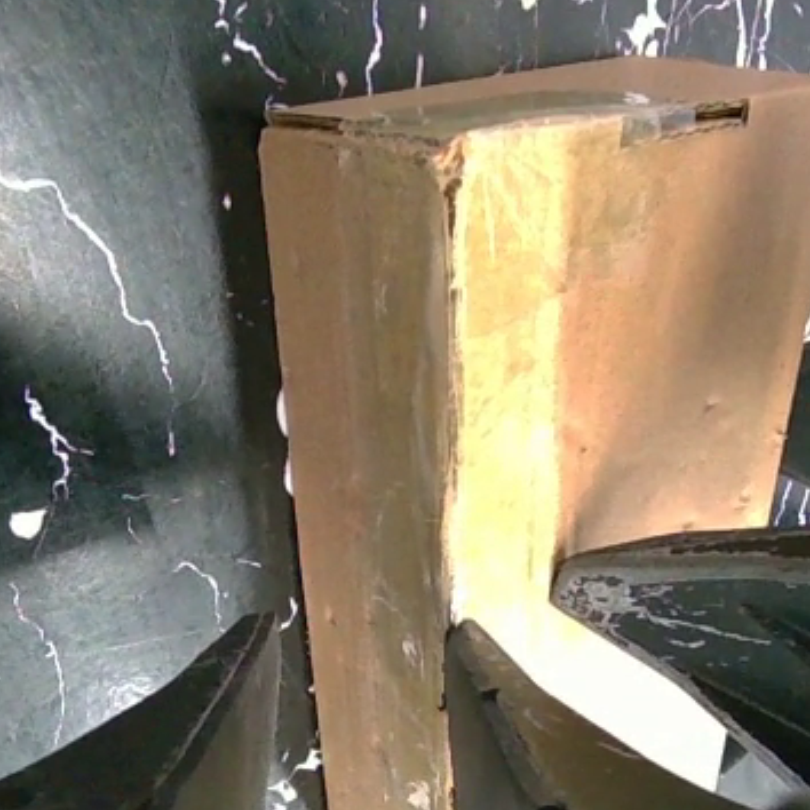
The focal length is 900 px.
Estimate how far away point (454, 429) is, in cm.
13.2
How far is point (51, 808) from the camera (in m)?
0.070
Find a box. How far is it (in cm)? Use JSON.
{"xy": [545, 273], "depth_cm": 13.1}
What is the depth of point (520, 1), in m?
0.169
